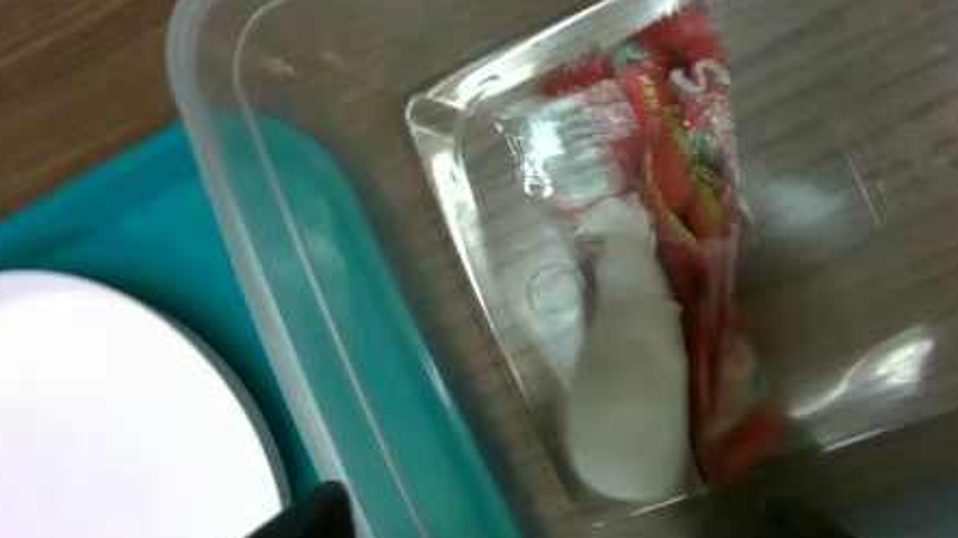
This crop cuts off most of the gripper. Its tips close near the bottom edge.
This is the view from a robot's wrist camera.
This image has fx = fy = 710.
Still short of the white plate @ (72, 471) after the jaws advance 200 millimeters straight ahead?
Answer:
no
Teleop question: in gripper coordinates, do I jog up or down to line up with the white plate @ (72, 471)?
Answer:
down
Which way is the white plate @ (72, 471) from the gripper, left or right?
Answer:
left
